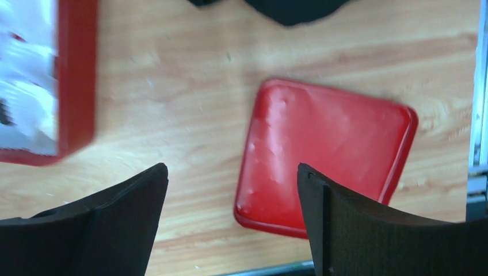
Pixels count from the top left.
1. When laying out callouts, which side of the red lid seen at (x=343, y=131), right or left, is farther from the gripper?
right
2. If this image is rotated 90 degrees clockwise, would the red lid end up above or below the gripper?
below
